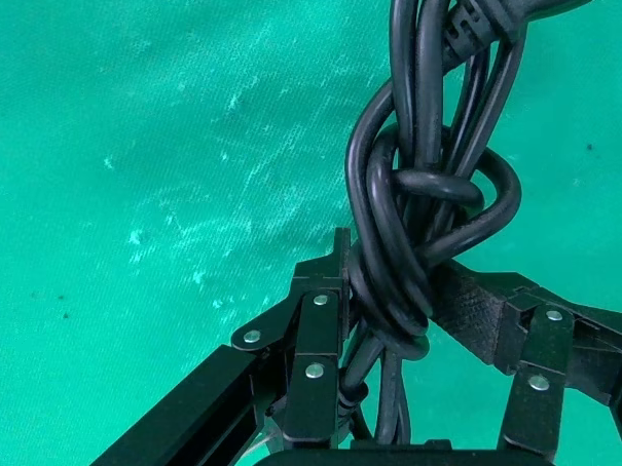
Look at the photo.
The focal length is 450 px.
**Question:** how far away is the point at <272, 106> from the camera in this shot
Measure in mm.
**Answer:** 165 mm.

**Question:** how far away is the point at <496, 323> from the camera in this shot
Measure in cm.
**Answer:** 12.3 cm.

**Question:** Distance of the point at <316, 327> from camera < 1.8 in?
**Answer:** No.

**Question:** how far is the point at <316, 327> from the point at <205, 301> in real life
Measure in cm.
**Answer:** 9.6 cm.

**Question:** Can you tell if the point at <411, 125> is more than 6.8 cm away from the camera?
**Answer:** Yes.

